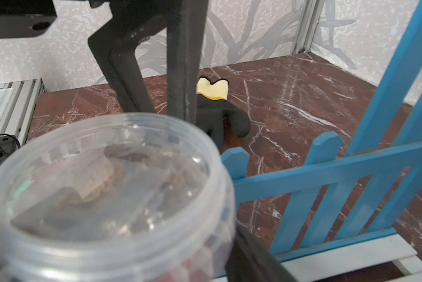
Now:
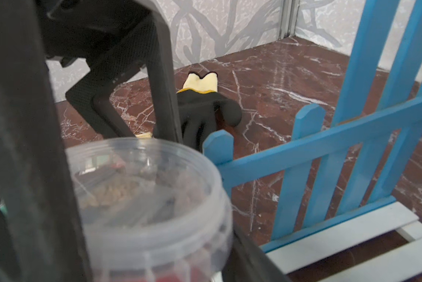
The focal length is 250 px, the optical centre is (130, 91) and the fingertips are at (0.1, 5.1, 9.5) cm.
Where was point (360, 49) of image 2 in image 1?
[389, 84]
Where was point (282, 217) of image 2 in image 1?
[283, 235]
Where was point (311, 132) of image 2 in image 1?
[325, 159]
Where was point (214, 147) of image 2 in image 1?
[229, 163]
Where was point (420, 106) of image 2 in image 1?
out of view
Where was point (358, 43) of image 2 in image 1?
[387, 78]
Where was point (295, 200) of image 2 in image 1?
[298, 220]
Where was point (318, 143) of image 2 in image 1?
[331, 171]
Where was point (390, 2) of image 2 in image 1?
out of view
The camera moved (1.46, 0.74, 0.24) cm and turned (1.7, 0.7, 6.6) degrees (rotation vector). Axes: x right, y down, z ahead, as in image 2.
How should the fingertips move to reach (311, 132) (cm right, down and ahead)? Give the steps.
In image 1: (325, 159)
Lens distortion: small
Without the rotation = (325, 159) rotated by (-1.7, -0.7, -6.6) degrees = (328, 144)
Parallax in x = 328 - 311 = 17 px
Pixels from centre = 328 - 130 = 198 px
Depth = (focal length * move right - pixels from centre * move ahead) / parallax = (250 * 1.46 - 198 * 0.24) / 17 = (365 - 47.52) / 17 = 317.48 / 17 = 18.7 cm
Right of the camera ~ 13.6 cm
Down from the camera ~ 2.8 cm
Offset = (right, down, depth) - fingertips = (13.6, 2.8, 18.7) - (0.1, 5.1, 9.5) = (13.5, -2.3, 9.2) cm
Would the fingertips close on that exact spot? no
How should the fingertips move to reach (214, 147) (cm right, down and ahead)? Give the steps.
In image 1: (229, 163)
Lens distortion: small
Without the rotation = (229, 163) rotated by (-1.7, -0.7, -6.6) degrees = (234, 159)
Parallax in x = 234 - 214 = 20 px
Pixels from centre = 234 - 130 = 104 px
Depth = (focal length * move right - pixels from centre * move ahead) / parallax = (250 * 1.46 - 104 * 0.24) / 20 = (365 - 24.96) / 20 = 340.04 / 20 = 17.0 cm
Right of the camera ~ 5.7 cm
Down from the camera ~ 3.6 cm
Offset = (right, down, depth) - fingertips = (5.7, 3.6, 17.0) - (0.1, 5.1, 9.5) = (5.6, -1.5, 7.5) cm
Would the fingertips close on that exact spot? no
